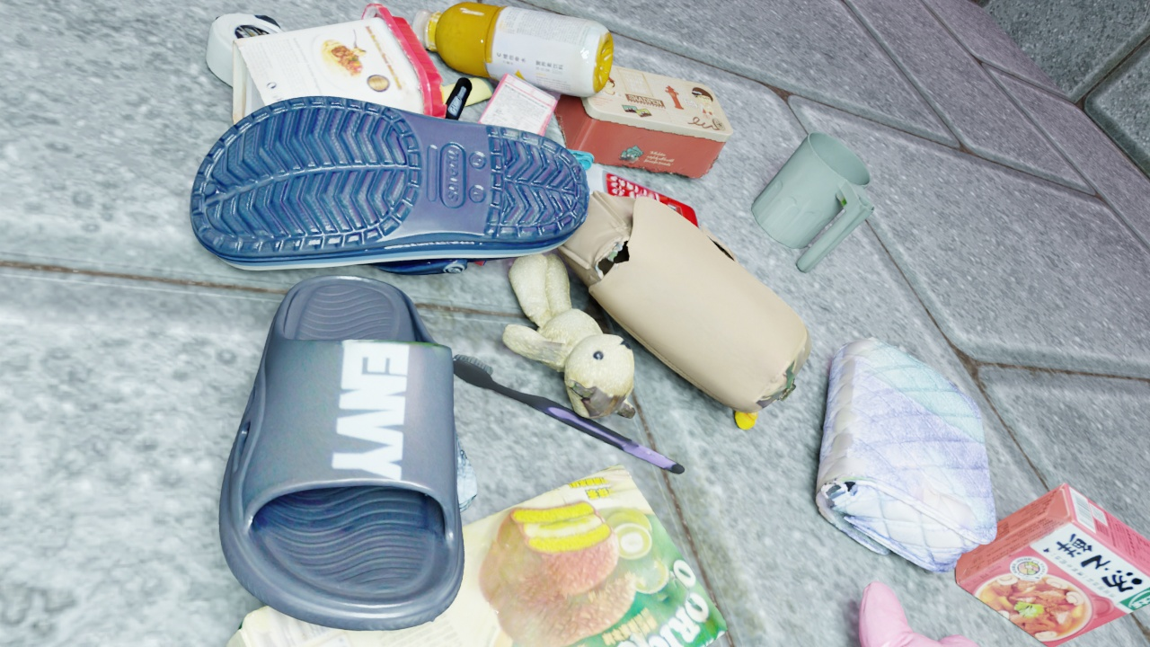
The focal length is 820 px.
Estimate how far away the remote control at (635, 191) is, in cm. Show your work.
Edges: (586, 174), (698, 225)
Physical span across the view ≈ 11.9 cm
Span in pixels = √((698 - 586)² + (225 - 174)²) = 123 px
Distance from the camera = focal length × physical span / span in pixels = 820 × 11.9 / 123 = 79.3 cm
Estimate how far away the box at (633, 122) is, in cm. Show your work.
Edges: (558, 99), (730, 135)
Physical span across the view ≈ 18.1 cm
Span in pixels = √((730 - 558)² + (135 - 99)²) = 176 px
Distance from the camera = focal length × physical span / span in pixels = 820 × 18.1 / 176 = 84.3 cm
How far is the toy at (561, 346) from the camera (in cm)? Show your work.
Edges: (511, 264), (633, 416)
Physical span across the view ≈ 14.0 cm
Span in pixels = √((633 - 511)² + (416 - 264)²) = 195 px
Distance from the camera = focal length × physical span / span in pixels = 820 × 14.0 / 195 = 58.9 cm
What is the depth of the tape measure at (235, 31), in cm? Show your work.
Edges: (268, 16), (213, 74)
Physical span across the view ≈ 6.3 cm
Span in pixels = √((268 - 213)² + (74 - 16)²) = 80 px
Distance from the camera = focal length × physical span / span in pixels = 820 × 6.3 / 80 = 64.6 cm
